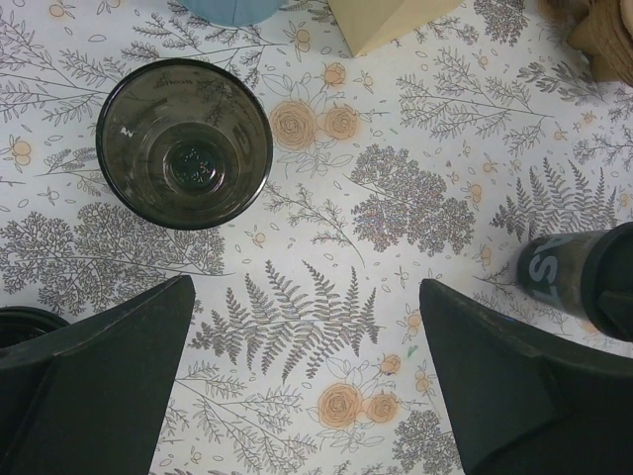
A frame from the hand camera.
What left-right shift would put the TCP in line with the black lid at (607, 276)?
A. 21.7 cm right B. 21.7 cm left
A. 21.7 cm right
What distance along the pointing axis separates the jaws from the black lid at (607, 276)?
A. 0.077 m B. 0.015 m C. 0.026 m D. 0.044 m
A. 0.077 m
